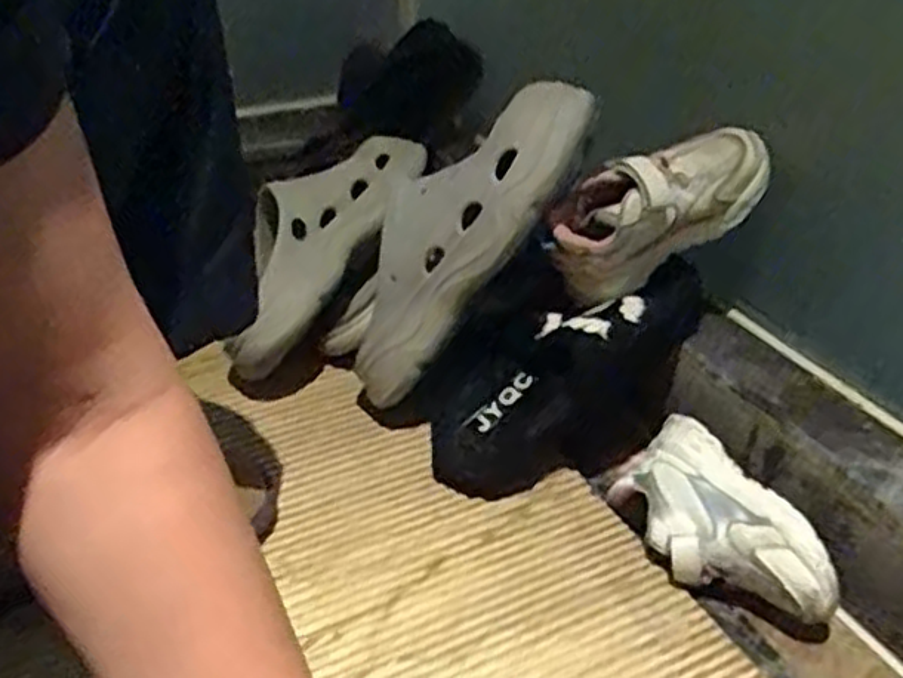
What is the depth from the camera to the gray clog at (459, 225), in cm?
69.7
